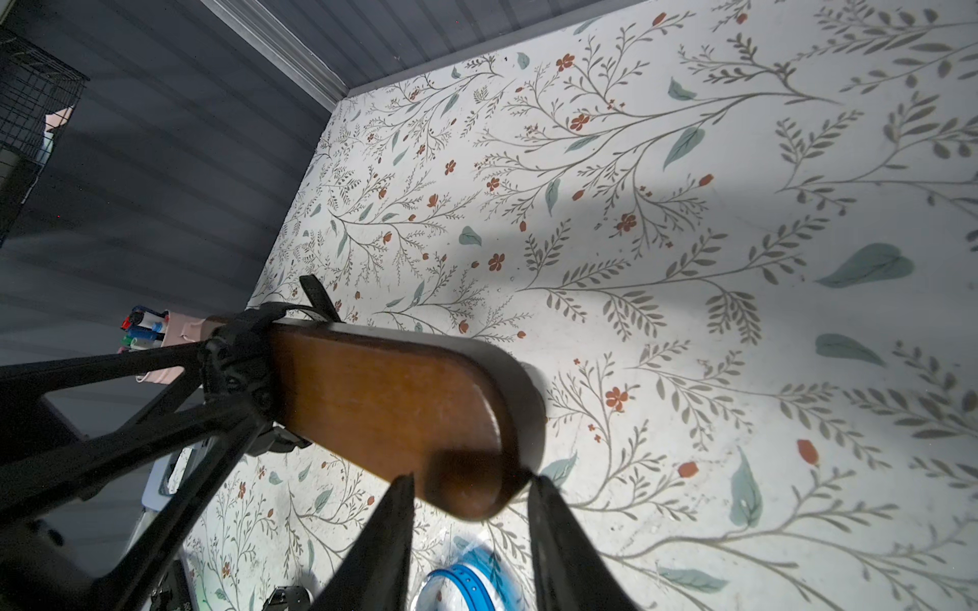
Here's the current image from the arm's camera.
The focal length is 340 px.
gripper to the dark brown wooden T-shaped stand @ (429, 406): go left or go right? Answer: left
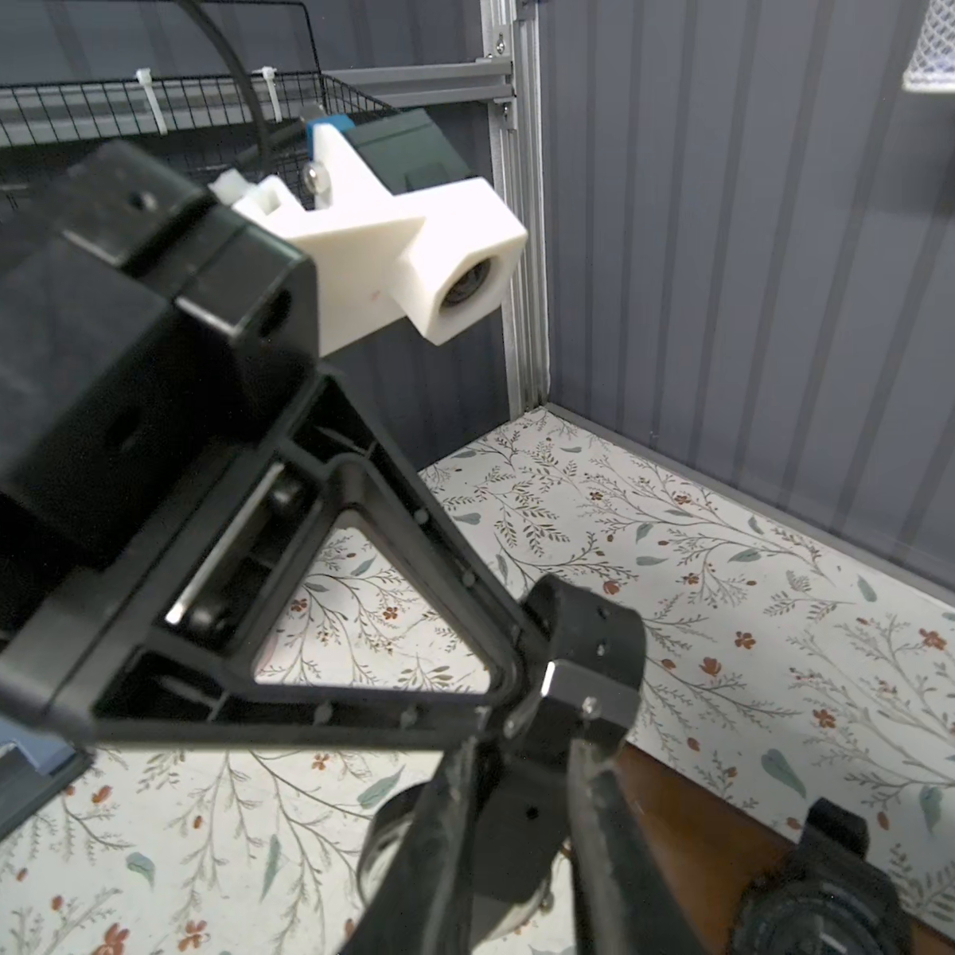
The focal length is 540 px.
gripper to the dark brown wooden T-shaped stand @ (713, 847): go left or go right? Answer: right
